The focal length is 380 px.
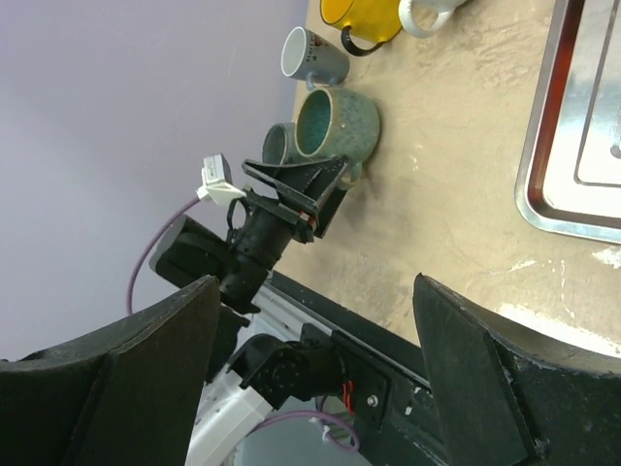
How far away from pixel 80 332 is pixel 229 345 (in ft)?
1.25

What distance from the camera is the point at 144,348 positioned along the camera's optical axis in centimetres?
8.5

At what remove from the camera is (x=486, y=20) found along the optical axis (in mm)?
388

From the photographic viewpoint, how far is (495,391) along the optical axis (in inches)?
3.12

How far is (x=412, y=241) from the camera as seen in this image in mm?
453

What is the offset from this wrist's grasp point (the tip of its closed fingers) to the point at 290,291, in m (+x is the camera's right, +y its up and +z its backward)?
(-0.048, -0.077, -0.539)

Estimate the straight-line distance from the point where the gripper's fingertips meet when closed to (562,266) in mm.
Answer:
263

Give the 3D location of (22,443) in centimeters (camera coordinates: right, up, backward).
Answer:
(-4.3, -3.0, -5.5)

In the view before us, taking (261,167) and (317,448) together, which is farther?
(317,448)

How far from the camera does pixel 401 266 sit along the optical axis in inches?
18.34

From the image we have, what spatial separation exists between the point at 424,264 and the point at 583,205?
17.1 cm

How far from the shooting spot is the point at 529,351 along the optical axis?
2.91 inches

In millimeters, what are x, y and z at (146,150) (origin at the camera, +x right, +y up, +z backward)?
(-287, 146, -632)

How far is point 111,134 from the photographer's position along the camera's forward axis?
0.60 metres

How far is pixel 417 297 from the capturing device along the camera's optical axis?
0.14 m

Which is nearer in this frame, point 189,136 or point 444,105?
point 444,105

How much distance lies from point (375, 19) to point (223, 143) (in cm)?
34.8

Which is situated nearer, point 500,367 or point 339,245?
point 500,367

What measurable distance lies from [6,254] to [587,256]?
726 millimetres

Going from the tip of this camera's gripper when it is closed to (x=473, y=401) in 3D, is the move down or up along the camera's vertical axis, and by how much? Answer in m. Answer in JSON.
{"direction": "down", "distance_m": 0.021}

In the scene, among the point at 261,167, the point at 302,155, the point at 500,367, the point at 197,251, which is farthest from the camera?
the point at 302,155

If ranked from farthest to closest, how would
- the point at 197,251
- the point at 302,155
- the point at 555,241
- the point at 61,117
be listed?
the point at 61,117
the point at 302,155
the point at 197,251
the point at 555,241

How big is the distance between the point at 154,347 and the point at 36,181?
2.028 feet

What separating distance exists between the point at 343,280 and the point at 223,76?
0.42 metres

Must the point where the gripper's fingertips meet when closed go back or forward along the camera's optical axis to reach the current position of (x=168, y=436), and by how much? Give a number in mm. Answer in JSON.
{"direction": "back", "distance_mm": 51}

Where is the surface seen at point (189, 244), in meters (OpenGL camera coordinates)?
(-0.131, -0.005, -0.388)

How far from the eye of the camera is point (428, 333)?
0.414 feet
